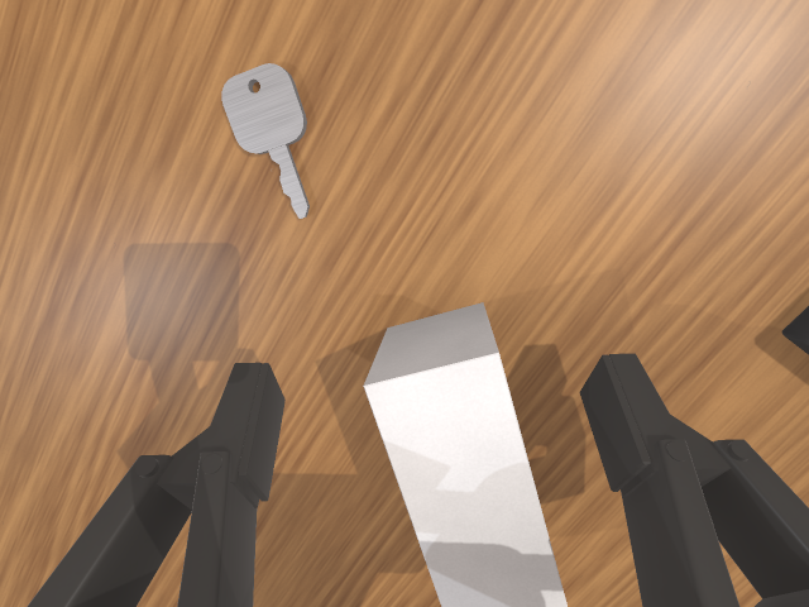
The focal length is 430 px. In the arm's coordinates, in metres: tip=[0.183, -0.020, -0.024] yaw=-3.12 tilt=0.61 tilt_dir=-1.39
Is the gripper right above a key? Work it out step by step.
Key: pixel (269, 122)
Spot straight below the gripper: (436, 344)
Offset right in the image ≈ -0.053 m
Offset up in the image ≈ 0.076 m
Image right, in the arm's axes = (cos(yaw), sin(yaw)) = (cos(-3.12), sin(-3.12)) = (-1.000, -0.022)
Image up, in the arm's axes = (-sin(yaw), cos(yaw)) = (0.022, -1.000)
Move = offset right × image right + offset up × image up = -0.053 × (-1.000, -0.022) + 0.076 × (0.022, -1.000) = (0.055, -0.075) m
New position = tip + move = (0.183, -0.020) + (0.055, -0.075) = (0.238, -0.095) m
Distance to move = √(0.055² + (-0.075)²) = 0.093 m
Lined up (within 0.02 m)? 0.093 ≥ 0.02, so no
